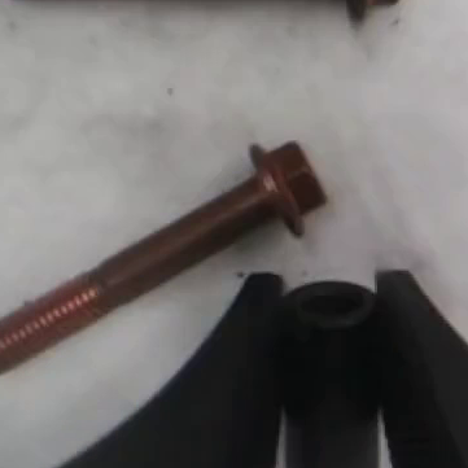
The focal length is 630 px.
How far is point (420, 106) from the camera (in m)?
0.148
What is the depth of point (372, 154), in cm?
14.8
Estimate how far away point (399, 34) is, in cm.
14.4
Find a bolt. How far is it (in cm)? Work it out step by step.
Location: (283, 189)
Endpoints: (27, 360), (310, 167)
Apparent size = sqrt((310 - 27)^2 + (360 - 167)^2) = 343 px
Real size: about 6.8 cm
Depth = focal length * real size / apparent size = 630 * 6.8 / 343 = 12.5 cm
